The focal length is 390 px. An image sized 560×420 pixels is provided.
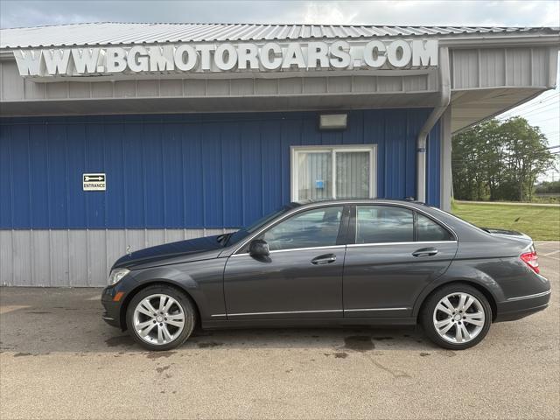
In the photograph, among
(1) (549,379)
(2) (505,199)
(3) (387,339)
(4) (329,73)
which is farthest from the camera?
(2) (505,199)

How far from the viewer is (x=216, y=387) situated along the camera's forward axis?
3.30 m

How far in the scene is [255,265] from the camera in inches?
155

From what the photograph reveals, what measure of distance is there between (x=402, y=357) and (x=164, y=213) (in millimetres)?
4600

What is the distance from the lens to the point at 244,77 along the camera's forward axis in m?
5.55

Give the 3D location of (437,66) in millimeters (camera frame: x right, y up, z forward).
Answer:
(2089, 1903, 5219)

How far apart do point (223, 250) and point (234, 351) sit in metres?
1.03

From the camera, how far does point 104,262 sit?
690cm

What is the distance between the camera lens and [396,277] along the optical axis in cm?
393

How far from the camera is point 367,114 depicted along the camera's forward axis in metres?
6.60

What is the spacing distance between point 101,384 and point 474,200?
6514 cm

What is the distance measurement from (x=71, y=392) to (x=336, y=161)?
502cm

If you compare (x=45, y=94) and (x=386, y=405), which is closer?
(x=386, y=405)

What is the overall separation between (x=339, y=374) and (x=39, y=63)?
18.2 feet

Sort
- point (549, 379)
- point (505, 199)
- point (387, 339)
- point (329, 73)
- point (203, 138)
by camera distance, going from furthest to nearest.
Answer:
1. point (505, 199)
2. point (203, 138)
3. point (329, 73)
4. point (387, 339)
5. point (549, 379)

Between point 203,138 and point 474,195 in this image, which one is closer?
point 203,138

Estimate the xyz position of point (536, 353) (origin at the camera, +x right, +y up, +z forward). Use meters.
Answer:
(2.55, -1.42, 3.93)

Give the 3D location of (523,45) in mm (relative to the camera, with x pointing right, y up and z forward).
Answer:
(3304, 2237, 5352)

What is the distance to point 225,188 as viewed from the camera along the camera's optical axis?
6797 millimetres

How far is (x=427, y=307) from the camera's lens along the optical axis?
3973mm

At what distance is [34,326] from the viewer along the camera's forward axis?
4879 mm

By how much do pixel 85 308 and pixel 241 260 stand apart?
10.1ft

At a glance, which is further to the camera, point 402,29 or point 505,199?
point 505,199
